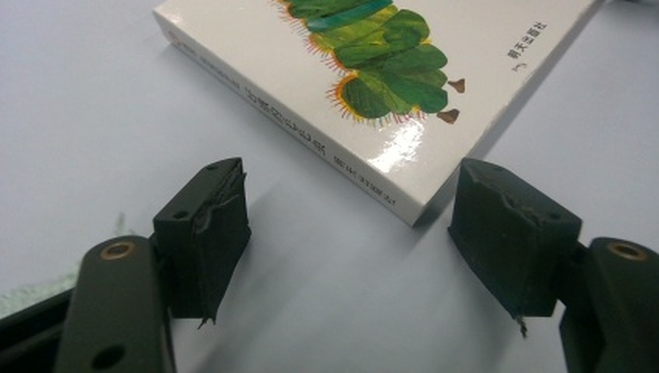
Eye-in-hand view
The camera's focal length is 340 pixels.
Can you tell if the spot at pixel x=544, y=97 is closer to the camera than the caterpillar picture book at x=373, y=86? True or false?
false
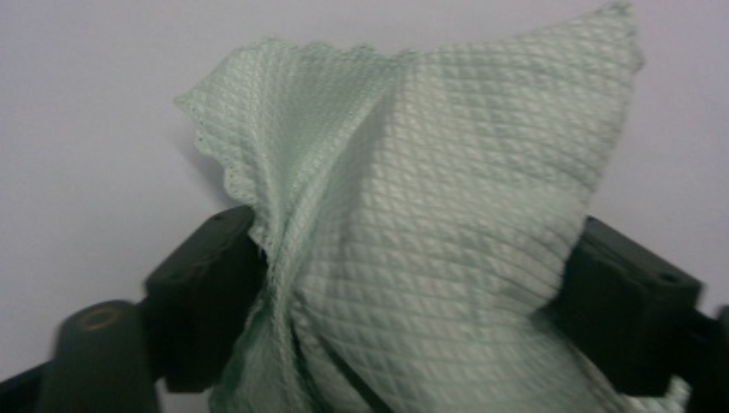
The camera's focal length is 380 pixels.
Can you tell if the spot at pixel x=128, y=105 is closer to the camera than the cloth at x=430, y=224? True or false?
false
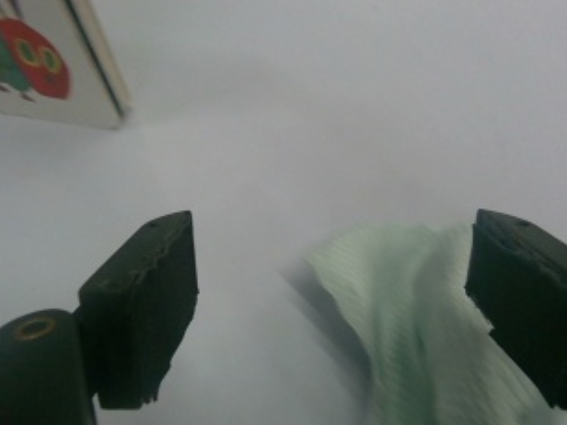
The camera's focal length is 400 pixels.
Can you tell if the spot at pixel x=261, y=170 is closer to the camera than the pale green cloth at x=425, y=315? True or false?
false
